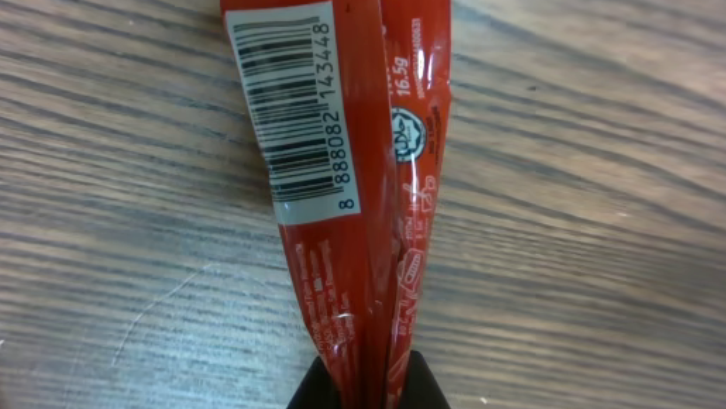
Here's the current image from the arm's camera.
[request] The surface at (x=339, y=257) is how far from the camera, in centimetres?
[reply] Roughly 7.0cm.
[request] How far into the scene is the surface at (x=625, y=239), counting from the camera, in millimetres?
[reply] Close to 137mm.
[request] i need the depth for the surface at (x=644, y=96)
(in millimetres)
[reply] Maybe 125mm.
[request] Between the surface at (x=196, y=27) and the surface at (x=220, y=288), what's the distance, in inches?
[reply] 2.6in or so.
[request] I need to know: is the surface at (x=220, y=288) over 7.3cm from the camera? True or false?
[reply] true
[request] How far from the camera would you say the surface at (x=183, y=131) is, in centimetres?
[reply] Close to 11.1cm.
